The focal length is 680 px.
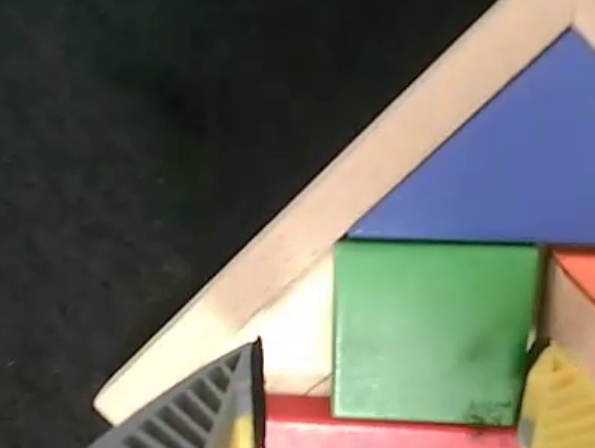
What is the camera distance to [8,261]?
133mm

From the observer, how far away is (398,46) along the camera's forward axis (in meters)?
0.12

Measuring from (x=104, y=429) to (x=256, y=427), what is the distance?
44 millimetres

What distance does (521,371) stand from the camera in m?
0.12

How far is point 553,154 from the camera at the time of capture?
11.3 cm

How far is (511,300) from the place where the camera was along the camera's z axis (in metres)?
0.12

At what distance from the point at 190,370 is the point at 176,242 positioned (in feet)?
0.08

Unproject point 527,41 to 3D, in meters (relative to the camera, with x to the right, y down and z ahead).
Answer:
(0.035, -0.028, 0.107)

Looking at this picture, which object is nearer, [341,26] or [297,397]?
[341,26]

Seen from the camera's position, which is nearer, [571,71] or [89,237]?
[571,71]

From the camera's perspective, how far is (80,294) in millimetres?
134

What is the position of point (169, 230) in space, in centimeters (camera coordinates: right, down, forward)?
(-2.4, 0.1, 12.8)

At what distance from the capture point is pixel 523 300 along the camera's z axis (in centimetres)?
12.0

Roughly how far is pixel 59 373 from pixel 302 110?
2.90 inches

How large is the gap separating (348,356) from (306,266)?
19 mm

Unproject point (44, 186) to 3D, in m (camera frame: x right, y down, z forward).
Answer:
(-0.047, -0.007, 0.128)

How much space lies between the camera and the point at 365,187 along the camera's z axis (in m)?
0.12

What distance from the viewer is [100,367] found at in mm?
139

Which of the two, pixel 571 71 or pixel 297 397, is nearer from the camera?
pixel 571 71
